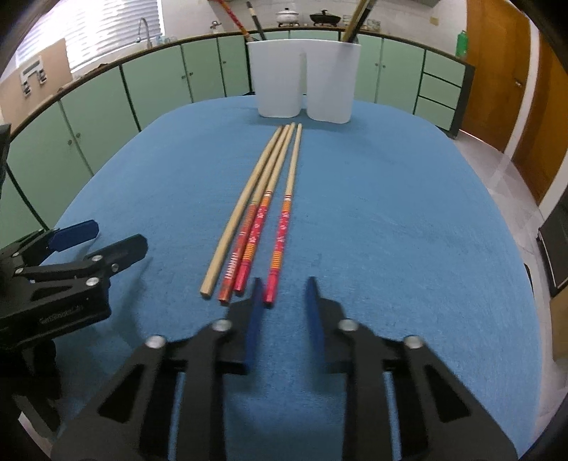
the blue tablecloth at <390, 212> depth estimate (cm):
16.5
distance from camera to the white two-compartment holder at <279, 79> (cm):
24.3
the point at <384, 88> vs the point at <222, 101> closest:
point at <222, 101>
